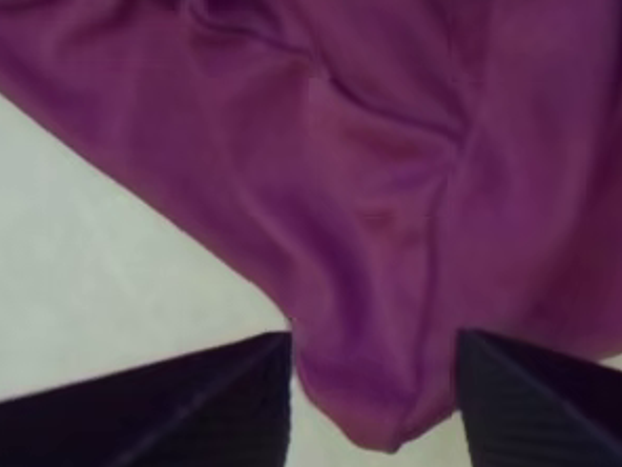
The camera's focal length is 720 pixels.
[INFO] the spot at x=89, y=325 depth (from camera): 21.5 centimetres.
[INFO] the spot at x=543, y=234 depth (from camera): 13.6 centimetres.
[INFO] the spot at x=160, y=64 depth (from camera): 18.5 centimetres.
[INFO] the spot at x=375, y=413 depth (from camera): 15.3 centimetres.
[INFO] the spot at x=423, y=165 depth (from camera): 14.6 centimetres.
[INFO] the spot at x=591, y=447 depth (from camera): 5.5 centimetres.
